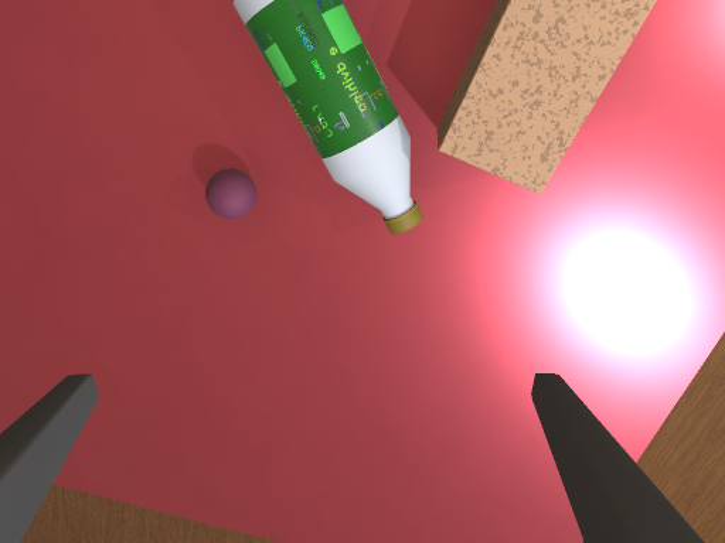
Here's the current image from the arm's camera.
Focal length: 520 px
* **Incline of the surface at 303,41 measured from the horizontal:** 7°
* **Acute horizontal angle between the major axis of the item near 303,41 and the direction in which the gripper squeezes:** 61°
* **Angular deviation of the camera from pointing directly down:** 28°
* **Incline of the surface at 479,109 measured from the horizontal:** 0°
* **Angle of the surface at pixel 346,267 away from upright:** 90°
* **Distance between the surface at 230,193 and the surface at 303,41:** 137 mm
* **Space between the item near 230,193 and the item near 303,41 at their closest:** 69 mm
